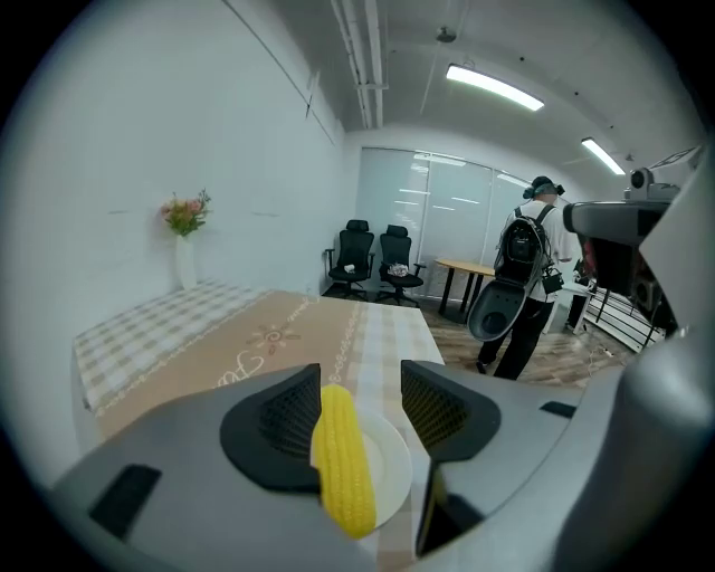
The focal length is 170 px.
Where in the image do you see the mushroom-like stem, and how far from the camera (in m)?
No mushroom-like stem in view, so I can't say.
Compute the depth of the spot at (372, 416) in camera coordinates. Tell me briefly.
About 0.19 m.
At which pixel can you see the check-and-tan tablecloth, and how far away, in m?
(222, 325), 0.34 m
